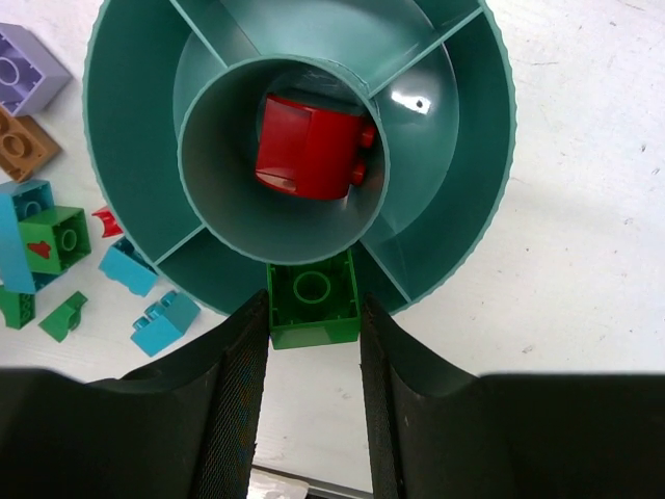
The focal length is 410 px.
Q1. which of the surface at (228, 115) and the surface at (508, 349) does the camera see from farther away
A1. the surface at (508, 349)

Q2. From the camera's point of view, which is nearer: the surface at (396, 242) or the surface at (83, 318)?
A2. the surface at (396, 242)

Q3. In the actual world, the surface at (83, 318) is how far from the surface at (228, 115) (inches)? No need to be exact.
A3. 9 inches

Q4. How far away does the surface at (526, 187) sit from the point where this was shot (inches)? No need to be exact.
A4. 9 inches

